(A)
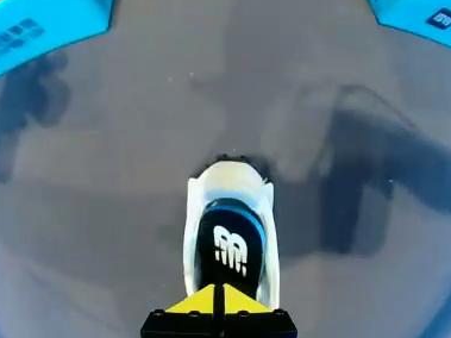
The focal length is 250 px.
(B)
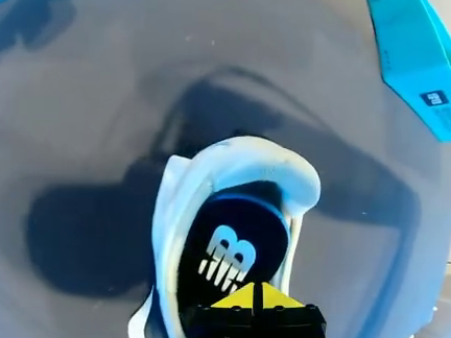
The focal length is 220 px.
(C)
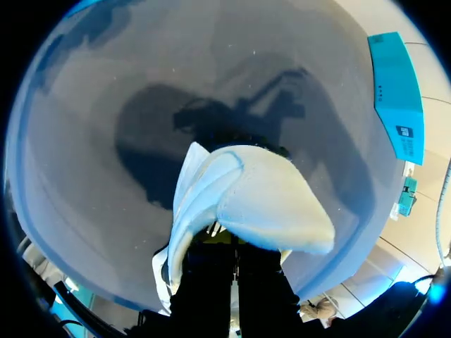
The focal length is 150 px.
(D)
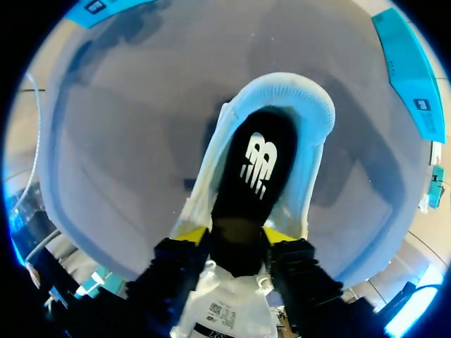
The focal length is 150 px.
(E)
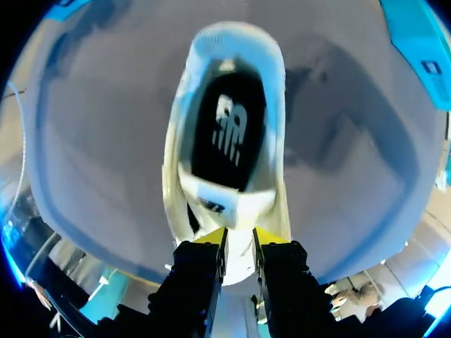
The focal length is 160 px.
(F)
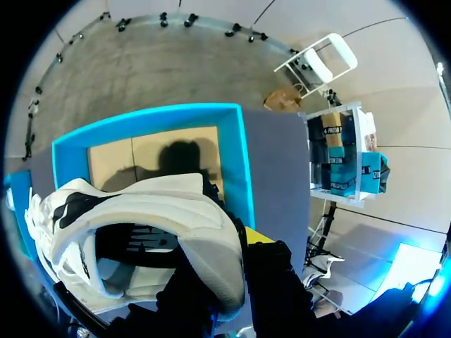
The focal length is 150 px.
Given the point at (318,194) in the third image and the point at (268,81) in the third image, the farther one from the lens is the point at (318,194) in the third image.
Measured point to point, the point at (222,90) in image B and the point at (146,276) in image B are 18.5 cm apart.
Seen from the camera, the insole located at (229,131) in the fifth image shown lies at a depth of 13.7 cm.
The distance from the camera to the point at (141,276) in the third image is 15.8 cm.
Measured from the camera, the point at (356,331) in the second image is 25.3 cm away.
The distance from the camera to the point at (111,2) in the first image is 28.6 cm.
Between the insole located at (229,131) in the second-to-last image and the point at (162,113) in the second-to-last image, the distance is 8.9 cm.
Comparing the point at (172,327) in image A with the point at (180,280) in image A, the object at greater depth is the point at (180,280) in image A.
